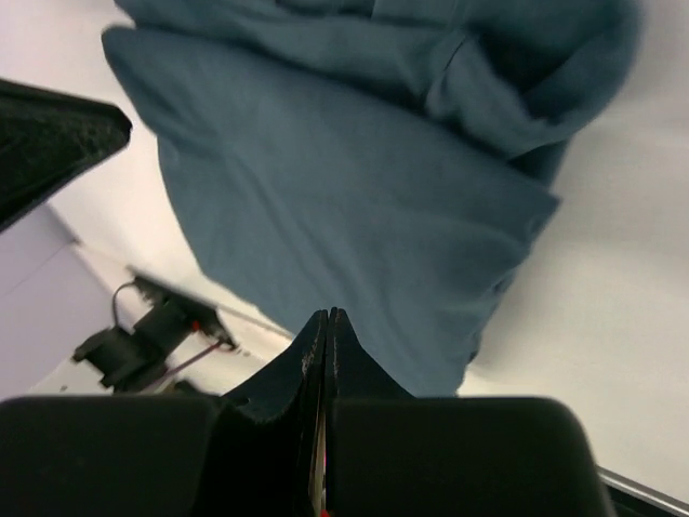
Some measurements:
Question: Camera distance of the spot at <79, 441> (m)?
Answer: 0.032 meters

Question: What's the as-the-crow-flies distance from the spot at <486, 355> to the spot at <666, 234> (m)?
Answer: 0.140 meters

Question: The spot at <666, 234> closer than the spot at <238, 24>?
Answer: yes

